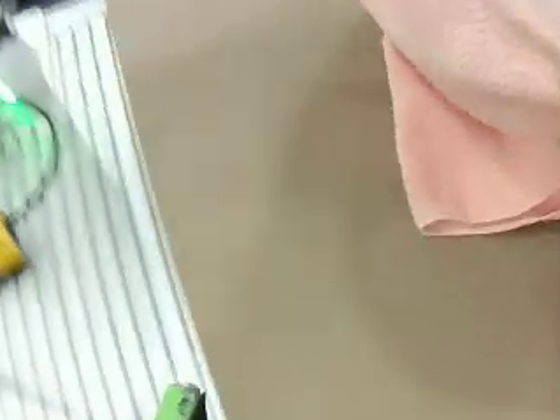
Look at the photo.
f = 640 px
The real-world distance between the surface at [522, 245] and the surface at [93, 213] is approximately 56.7cm.
The segment joining the surface at [123, 380] and the surface at [262, 88] has a length of 39.8cm.
The surface at [262, 88] appears at a camera distance of 75.1cm.
